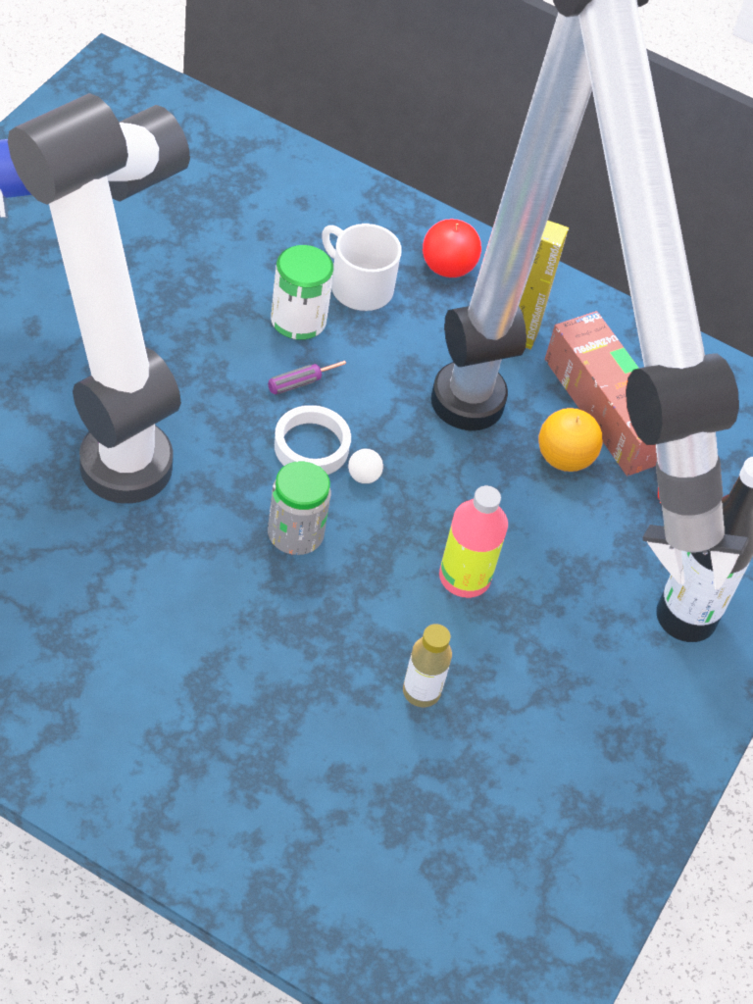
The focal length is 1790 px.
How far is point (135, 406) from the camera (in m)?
2.07
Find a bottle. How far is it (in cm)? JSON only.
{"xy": [698, 595], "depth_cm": 208.5}
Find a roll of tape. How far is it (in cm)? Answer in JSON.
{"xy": [319, 419], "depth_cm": 228.4}
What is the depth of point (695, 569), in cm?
205.7
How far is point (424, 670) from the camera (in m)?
2.00
